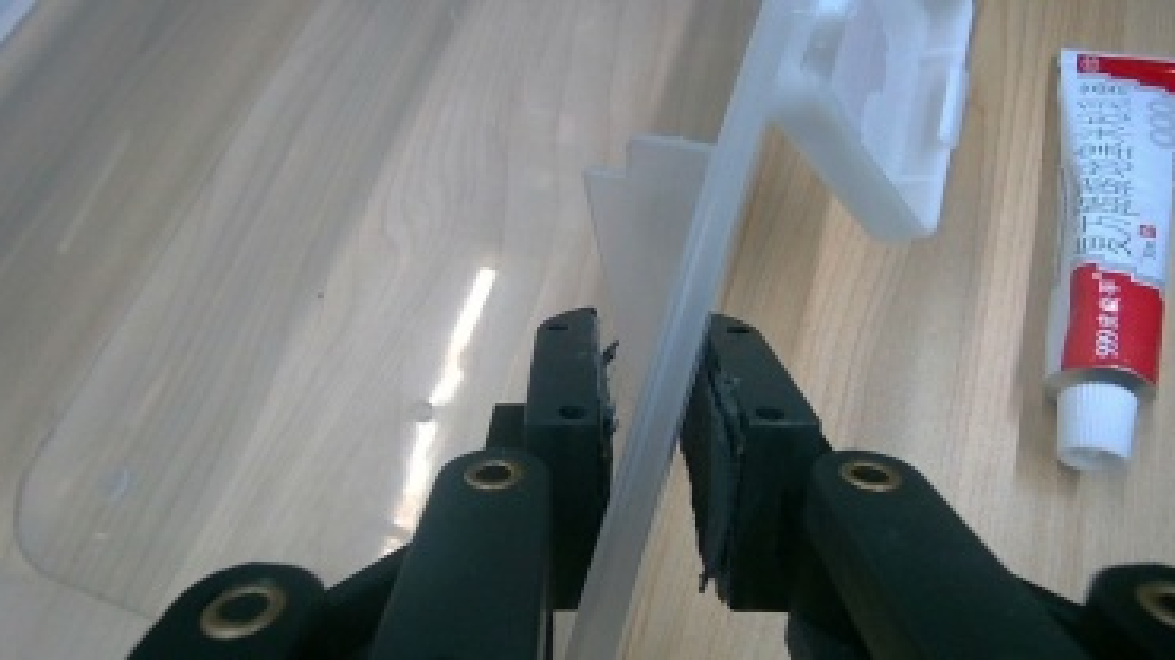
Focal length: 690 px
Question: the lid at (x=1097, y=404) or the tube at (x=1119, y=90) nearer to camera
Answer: lid

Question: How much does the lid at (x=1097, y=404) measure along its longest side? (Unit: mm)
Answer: 19

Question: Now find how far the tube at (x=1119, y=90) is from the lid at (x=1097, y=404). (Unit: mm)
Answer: 102

